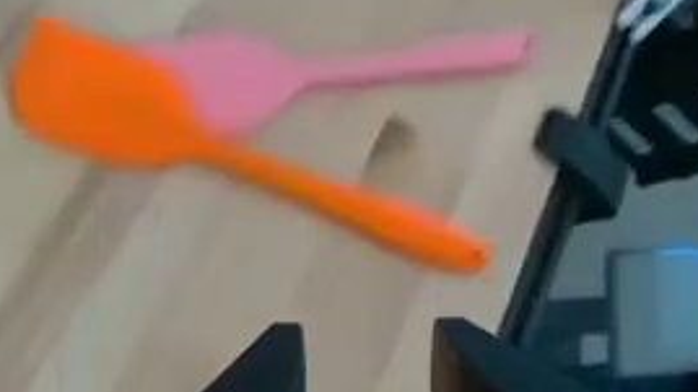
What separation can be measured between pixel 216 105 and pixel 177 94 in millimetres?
19

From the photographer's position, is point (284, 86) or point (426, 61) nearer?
point (284, 86)

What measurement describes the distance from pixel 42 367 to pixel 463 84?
222 millimetres

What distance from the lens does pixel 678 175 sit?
0.689 metres

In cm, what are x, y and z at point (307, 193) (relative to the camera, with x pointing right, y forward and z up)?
(-1.7, 32.5, 0.1)

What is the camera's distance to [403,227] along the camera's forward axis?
0.344 metres

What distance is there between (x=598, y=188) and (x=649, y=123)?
277 millimetres

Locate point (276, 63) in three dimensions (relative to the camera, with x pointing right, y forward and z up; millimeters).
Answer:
(-29, 330, 52)

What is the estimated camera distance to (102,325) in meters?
0.275

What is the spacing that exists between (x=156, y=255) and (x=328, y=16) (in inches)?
5.03

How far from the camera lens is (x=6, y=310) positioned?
10.19 inches

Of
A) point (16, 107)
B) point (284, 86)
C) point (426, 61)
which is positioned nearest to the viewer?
point (16, 107)

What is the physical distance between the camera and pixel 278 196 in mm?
323

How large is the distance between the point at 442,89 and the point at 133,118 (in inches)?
5.85

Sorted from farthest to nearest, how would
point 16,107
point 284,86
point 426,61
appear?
1. point 426,61
2. point 284,86
3. point 16,107

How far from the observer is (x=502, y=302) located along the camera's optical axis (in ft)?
1.232

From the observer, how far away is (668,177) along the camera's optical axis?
0.697 m

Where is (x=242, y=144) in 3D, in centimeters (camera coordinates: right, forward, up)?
(-4.1, 31.8, 2.0)

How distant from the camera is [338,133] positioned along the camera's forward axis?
1.128 feet

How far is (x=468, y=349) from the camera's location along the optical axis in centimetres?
9.6

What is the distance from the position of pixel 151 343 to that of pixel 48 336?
1.40 inches

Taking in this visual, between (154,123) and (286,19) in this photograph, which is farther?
(286,19)
